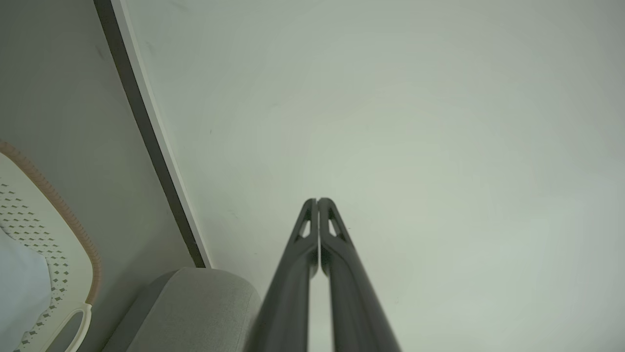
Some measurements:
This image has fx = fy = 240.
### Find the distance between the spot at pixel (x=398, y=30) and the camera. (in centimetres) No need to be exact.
50

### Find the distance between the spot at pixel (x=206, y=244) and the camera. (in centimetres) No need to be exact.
88

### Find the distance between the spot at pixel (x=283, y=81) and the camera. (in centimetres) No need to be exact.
56

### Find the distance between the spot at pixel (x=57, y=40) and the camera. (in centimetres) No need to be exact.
42

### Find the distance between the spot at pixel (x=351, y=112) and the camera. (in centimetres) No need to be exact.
60

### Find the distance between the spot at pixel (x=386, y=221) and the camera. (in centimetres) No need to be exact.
79

